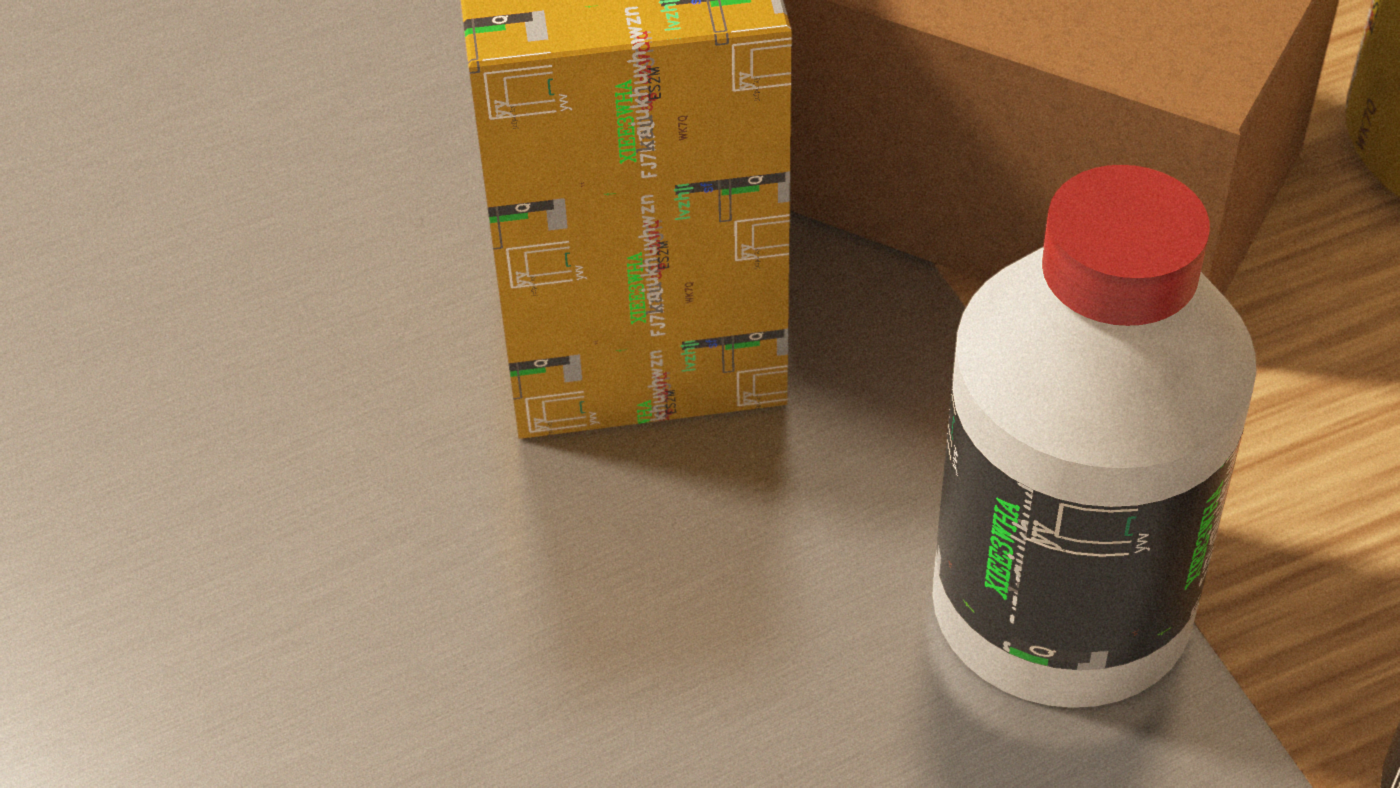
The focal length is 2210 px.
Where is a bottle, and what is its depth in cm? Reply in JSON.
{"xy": [1090, 446], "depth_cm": 42.5}
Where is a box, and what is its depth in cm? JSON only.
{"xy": [636, 204], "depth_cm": 48.8}
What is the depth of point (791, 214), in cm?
59.2
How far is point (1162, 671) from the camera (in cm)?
49.2
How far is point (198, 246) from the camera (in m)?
0.590
